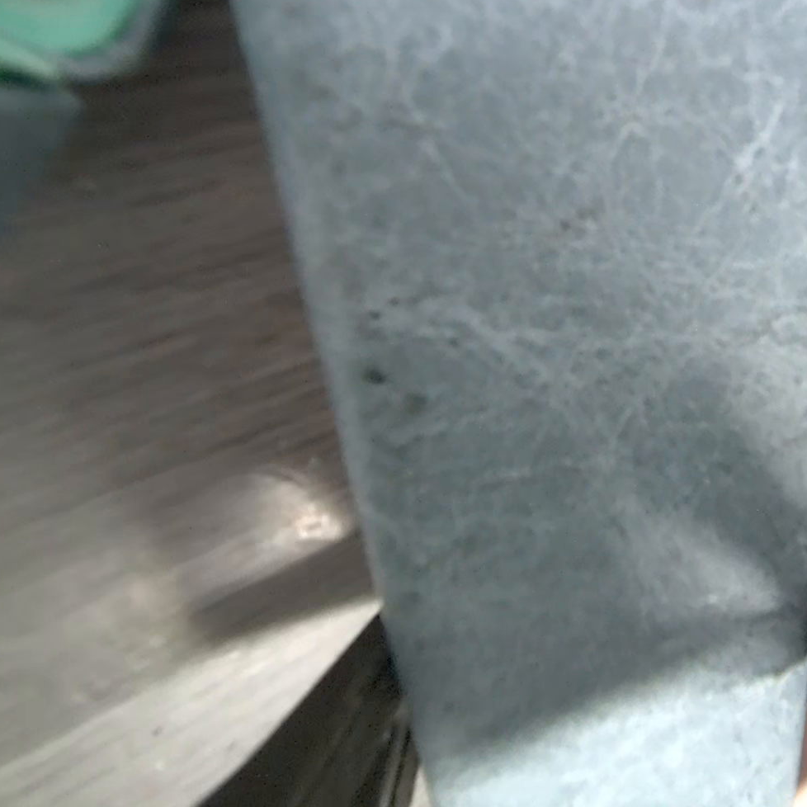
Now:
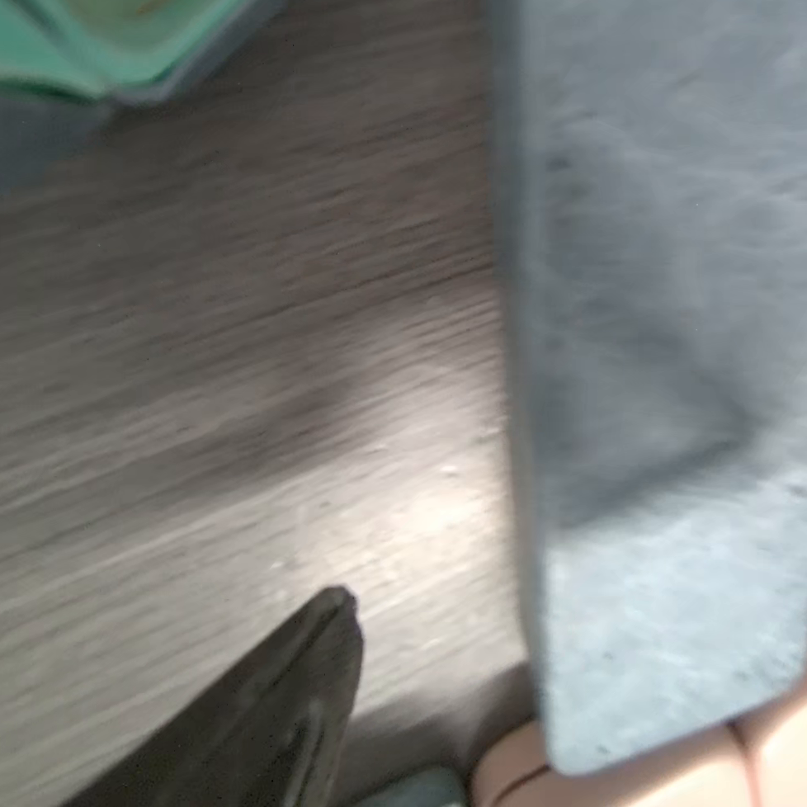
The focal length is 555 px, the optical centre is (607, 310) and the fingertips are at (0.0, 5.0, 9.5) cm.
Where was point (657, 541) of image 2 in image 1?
[592, 773]
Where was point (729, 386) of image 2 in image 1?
[679, 592]
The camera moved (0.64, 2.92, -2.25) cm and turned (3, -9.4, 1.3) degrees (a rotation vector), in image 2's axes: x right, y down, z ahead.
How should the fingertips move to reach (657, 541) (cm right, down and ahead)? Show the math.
Match in image 1: (592, 773)
Lens distortion: small
Corrected for the turn = (592, 773) rotated by (-3, 9.4, -1.3) degrees = (697, 829)
Disparity in y = 829 - 541 = 288 px
Pixels from centre = 829 - 310 = 519 px
Depth = (focal length * move down - pixels from centre * move ahead) / disparity = (555 * 2.92 - 519 * (-2.25)) / 288 = (1620.6 - (-1167.75)) / 288 = 2788.35 / 288 = 9.7 cm
Right of the camera ~ 0.9 cm
Down from the camera ~ 3.8 cm
Offset = (right, down, depth) - fingertips = (0.9, 3.8, 9.7) - (0.0, 5.0, 9.5) = (0.9, -1.2, 0.2) cm
Between the fingers? maybe
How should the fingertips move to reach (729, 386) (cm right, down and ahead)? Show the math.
Match in image 1: (679, 592)
Lens distortion: small
Corrected for the turn = (679, 592) rotated by (-3, 9.4, -1.3) degrees = (785, 638)
Disparity in y = 638 - 386 = 252 px
Pixels from centre = 638 - 310 = 328 px
Depth = (focal length * move down - pixels from centre * move ahead) / disparity = (555 * 2.92 - 328 * (-2.25)) / 252 = (1620.6 - (-738)) / 252 = 2358.6 / 252 = 9.4 cm
Right of the camera = (x - centre x) * depth / focal length = (729 - 607) * 9.4 / 555 = 2.1 cm
Down from the camera = (y - centre y) * depth / focal length = (386 - 310) * 9.4 / 555 = 1.3 cm
Offset = (right, down, depth) - fingertips = (2.1, 1.3, 9.4) - (0.0, 5.0, 9.5) = (2.1, -3.7, -0.1) cm
Between the fingers? no
